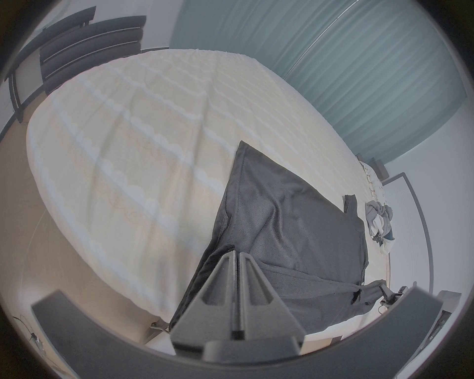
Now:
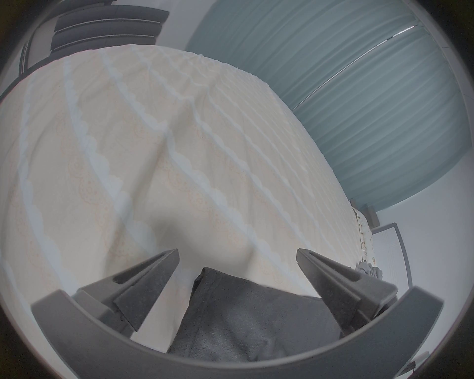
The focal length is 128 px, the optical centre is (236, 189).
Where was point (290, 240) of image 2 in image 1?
[288, 152]
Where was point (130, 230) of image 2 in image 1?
[202, 130]
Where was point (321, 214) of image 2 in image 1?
[315, 148]
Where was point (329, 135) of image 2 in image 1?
[325, 95]
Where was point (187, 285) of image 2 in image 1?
[232, 153]
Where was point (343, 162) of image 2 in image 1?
[342, 118]
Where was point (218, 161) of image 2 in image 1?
[234, 109]
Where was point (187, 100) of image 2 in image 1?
[206, 81]
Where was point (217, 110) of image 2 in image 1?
[225, 85]
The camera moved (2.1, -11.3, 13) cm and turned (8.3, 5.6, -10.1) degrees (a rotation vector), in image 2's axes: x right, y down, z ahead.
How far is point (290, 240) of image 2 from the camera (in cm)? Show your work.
In image 1: (288, 152)
Lens distortion: too large to triangulate
Depth ~ 19.5 cm
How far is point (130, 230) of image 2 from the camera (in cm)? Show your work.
In image 1: (202, 130)
Lens distortion: too large to triangulate
Depth ~ 7.9 cm
